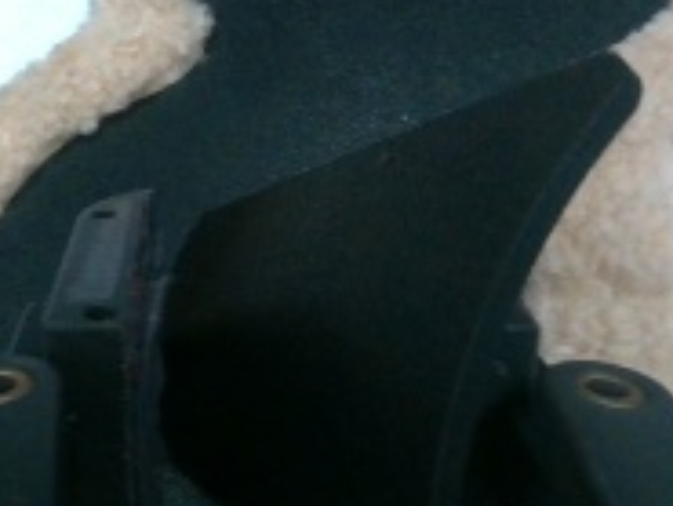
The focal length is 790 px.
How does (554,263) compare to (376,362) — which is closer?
(376,362)

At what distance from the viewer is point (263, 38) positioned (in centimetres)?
13.9

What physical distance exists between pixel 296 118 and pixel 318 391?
57 mm

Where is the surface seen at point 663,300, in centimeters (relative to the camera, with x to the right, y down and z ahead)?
(3.8, 0.6, 10.3)

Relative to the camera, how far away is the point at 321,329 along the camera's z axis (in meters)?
0.08

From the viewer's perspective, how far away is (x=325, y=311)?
3.19 inches

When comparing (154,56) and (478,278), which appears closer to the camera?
(478,278)

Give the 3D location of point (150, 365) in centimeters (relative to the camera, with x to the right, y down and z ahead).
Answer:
(-2.2, 1.3, 9.0)

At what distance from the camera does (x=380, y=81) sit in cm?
12.9

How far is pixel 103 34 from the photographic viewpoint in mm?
143

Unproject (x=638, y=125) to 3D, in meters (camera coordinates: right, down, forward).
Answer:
(0.043, -0.019, 0.126)

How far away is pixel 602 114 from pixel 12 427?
0.181ft

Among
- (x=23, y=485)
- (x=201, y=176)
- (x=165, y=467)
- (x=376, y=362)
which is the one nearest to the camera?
(x=23, y=485)

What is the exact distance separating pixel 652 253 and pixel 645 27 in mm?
45

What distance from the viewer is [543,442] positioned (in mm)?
74

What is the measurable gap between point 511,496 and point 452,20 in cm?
8.1

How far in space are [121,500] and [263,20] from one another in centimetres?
9.2

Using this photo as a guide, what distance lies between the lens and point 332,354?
8.0 cm

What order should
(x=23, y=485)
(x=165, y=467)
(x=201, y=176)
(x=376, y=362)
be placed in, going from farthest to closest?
1. (x=201, y=176)
2. (x=165, y=467)
3. (x=376, y=362)
4. (x=23, y=485)

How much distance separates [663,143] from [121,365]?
0.289 feet

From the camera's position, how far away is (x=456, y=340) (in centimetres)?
7.2

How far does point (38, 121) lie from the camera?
0.445 ft

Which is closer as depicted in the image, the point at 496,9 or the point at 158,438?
the point at 158,438
